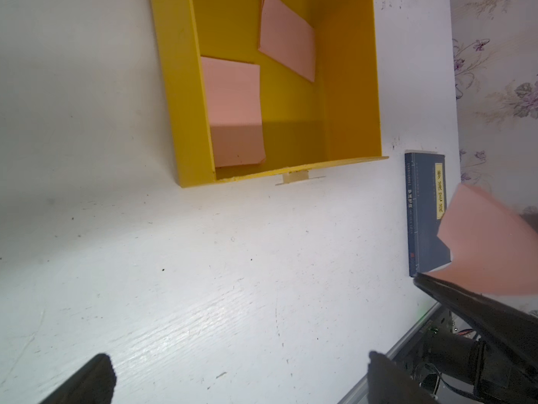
The bent pink sticky note located at (500, 255) closer than 3 inches to the fingertips? nope
